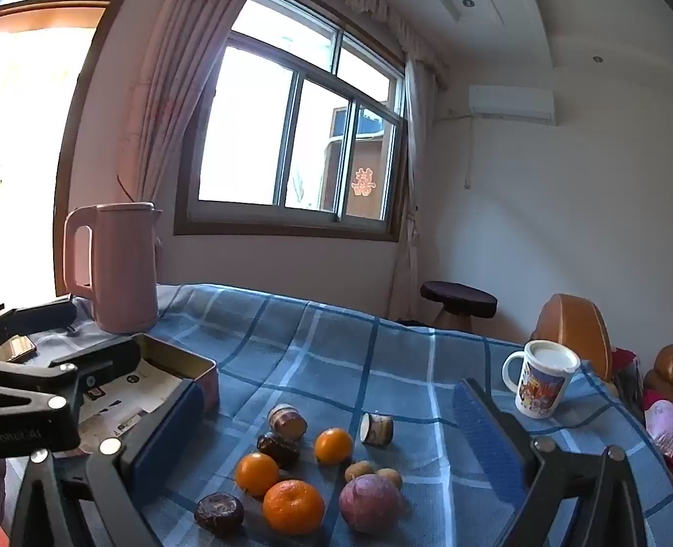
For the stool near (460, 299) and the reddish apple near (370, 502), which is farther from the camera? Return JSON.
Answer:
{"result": "stool"}
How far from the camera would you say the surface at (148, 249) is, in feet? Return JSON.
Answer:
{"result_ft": 1.5}
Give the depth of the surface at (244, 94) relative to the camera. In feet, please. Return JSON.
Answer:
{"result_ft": 4.3}
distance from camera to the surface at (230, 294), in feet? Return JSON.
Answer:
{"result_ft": 1.9}
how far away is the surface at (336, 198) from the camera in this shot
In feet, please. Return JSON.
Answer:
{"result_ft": 6.7}
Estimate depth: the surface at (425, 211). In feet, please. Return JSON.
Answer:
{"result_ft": 8.9}
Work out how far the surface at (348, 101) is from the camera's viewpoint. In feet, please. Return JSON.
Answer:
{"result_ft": 6.2}
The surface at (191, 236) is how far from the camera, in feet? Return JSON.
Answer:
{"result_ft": 4.0}
